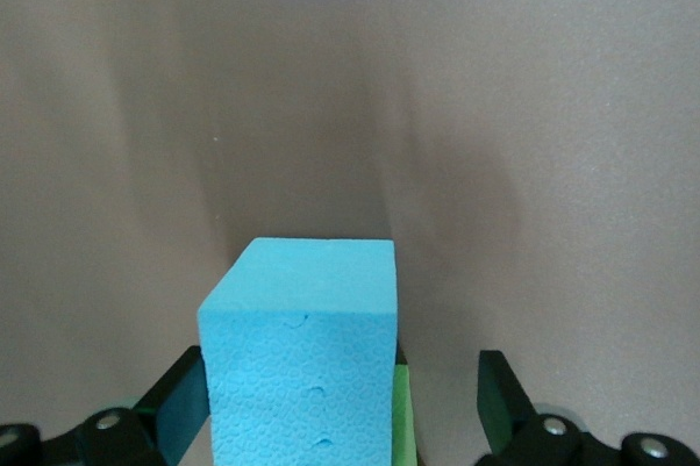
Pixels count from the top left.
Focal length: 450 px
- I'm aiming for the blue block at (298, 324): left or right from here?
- left
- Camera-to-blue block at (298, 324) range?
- 12.9 cm
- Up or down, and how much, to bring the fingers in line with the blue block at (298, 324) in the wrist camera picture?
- 3.0 cm up
